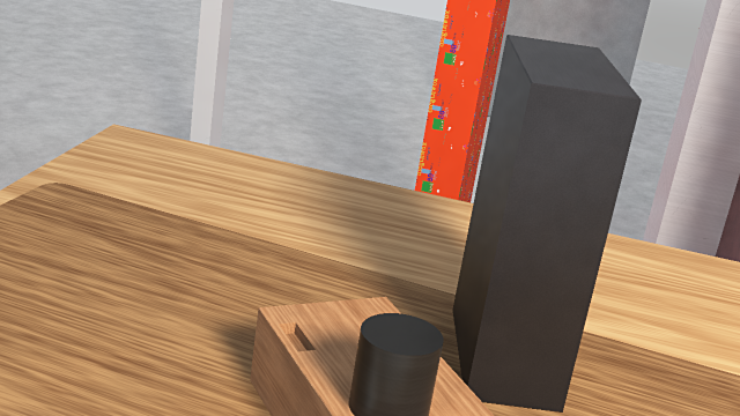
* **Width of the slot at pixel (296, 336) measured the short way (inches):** 0.4 inches
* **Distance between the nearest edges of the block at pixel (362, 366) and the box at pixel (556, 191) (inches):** 1.6 inches
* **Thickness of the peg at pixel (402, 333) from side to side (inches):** 1.7 inches
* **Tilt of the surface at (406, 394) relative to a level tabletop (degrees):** 90°
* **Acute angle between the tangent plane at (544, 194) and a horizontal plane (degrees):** 90°
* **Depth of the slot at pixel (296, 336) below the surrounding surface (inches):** 0.3 inches
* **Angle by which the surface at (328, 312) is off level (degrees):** 0°
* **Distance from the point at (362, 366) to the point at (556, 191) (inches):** 6.7 inches
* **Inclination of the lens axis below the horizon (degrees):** 22°
